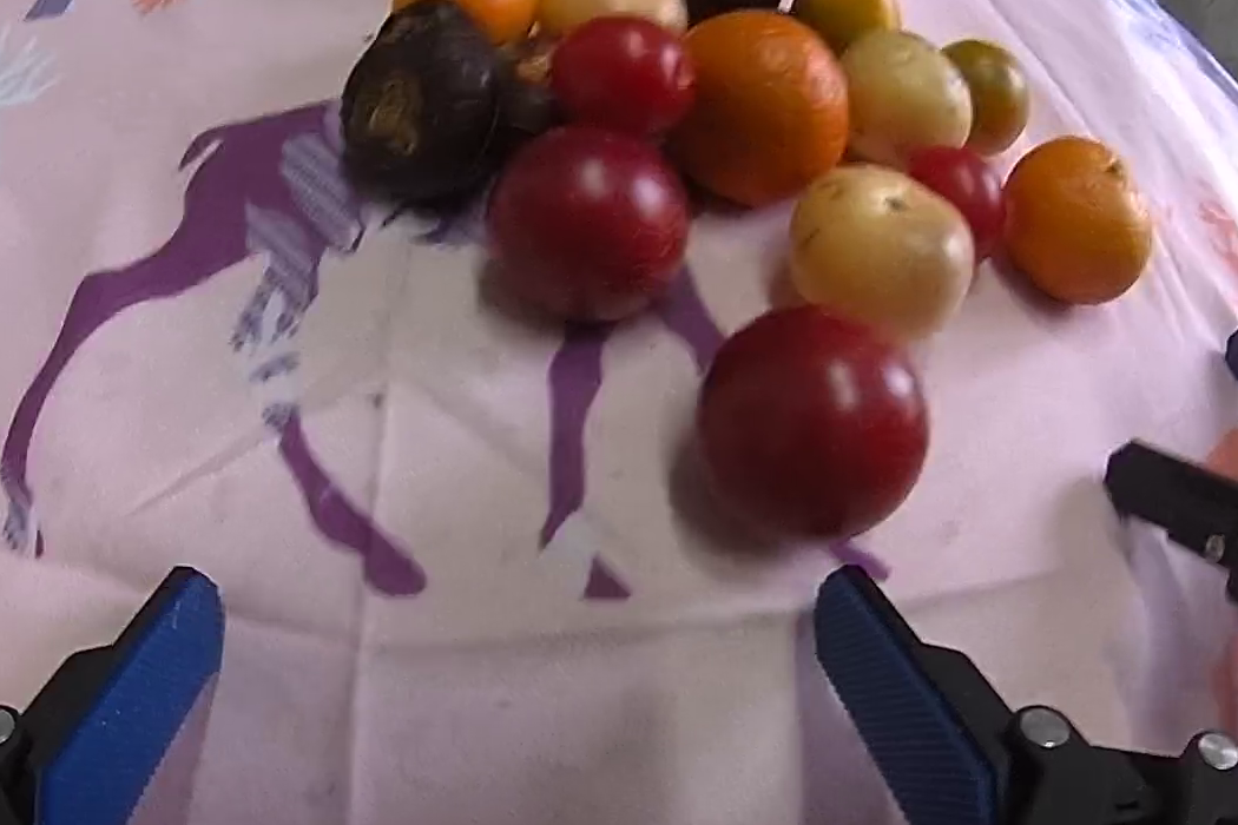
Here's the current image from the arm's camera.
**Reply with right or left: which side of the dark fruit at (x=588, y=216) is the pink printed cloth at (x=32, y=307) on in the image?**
left

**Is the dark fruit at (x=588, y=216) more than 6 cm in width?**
no

